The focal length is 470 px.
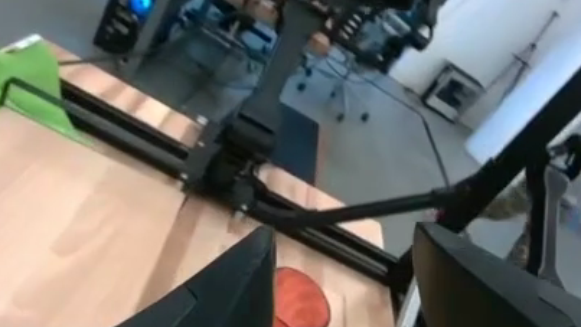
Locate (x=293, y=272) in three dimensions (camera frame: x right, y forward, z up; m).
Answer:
(0.004, 0.570, -0.134)

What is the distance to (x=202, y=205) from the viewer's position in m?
0.75

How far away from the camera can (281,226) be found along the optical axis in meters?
0.81

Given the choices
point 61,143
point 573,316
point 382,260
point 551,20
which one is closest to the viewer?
point 573,316

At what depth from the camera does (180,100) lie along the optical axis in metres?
2.43

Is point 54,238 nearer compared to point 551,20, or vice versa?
point 54,238

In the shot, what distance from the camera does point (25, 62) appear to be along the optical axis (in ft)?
2.21

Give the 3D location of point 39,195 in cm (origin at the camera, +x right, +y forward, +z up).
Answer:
(-21.6, 40.5, -2.7)

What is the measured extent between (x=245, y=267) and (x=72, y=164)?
423mm

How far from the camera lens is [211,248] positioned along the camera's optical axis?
68.8 centimetres

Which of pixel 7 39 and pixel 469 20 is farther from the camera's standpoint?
pixel 469 20

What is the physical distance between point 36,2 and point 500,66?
5205 millimetres

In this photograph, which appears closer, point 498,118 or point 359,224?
point 359,224

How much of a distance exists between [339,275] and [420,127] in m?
4.79

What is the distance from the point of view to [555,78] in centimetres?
538.1

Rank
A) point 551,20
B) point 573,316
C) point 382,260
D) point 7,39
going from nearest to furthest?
point 573,316 → point 382,260 → point 7,39 → point 551,20

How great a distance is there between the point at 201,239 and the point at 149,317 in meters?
0.64

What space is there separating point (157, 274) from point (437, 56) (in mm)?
5946

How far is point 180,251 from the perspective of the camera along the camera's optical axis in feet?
2.14

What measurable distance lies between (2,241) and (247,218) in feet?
1.51

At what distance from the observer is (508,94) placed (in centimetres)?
600.3

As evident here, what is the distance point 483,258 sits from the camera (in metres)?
0.08

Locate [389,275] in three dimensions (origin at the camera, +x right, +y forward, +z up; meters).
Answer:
(0.184, 0.861, -0.208)
